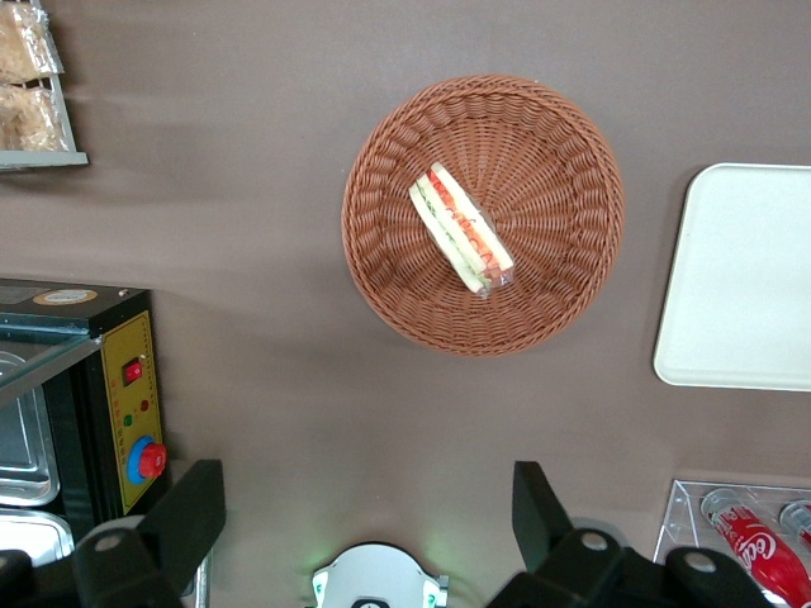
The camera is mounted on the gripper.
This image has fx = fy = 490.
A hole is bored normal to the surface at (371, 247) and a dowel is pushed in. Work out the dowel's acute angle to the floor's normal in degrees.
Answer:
60 deg
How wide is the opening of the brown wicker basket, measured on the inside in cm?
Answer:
27.3 cm
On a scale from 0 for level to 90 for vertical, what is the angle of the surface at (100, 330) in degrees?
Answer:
87 deg
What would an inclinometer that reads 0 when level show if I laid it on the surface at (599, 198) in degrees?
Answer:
65 deg
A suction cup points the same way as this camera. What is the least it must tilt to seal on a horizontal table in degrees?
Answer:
17 deg
